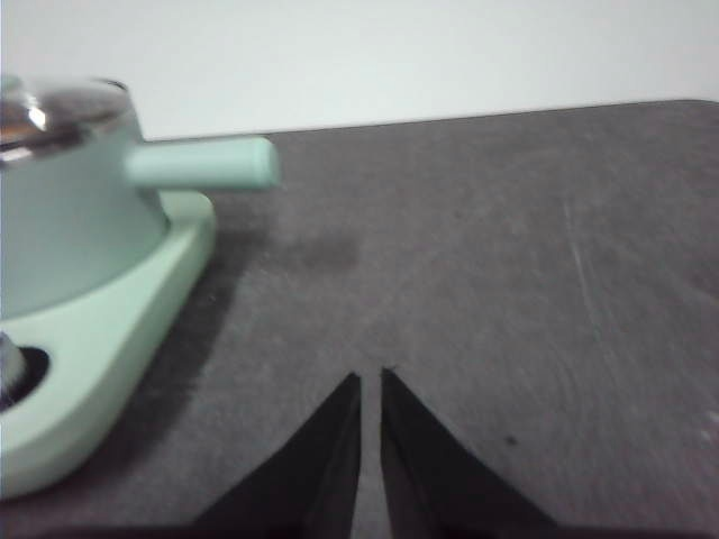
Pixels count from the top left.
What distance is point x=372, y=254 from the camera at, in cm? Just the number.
40.5
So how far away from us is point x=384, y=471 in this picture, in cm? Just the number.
11.5
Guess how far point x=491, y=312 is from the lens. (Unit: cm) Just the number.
33.2
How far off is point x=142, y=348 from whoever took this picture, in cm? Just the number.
26.6
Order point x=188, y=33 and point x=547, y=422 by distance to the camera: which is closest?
point x=547, y=422
